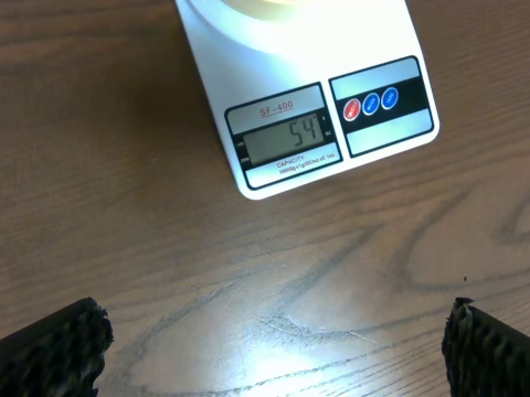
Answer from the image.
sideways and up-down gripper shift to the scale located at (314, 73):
Right: 0.023 m, up: 0.042 m.
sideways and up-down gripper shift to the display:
Right: 0.010 m, up: 0.005 m.
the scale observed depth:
0.237 m.
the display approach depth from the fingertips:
0.162 m.
